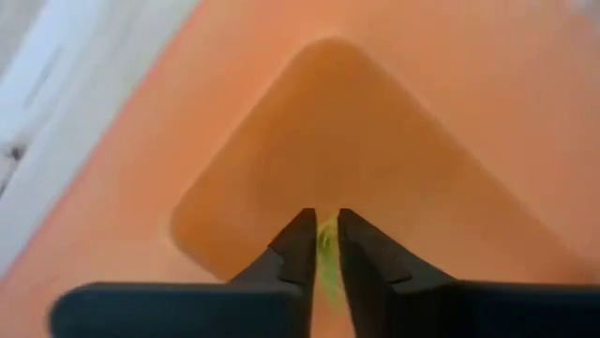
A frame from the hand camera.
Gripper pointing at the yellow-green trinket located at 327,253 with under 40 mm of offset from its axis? yes
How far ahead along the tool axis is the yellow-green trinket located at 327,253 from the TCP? 0.011 m
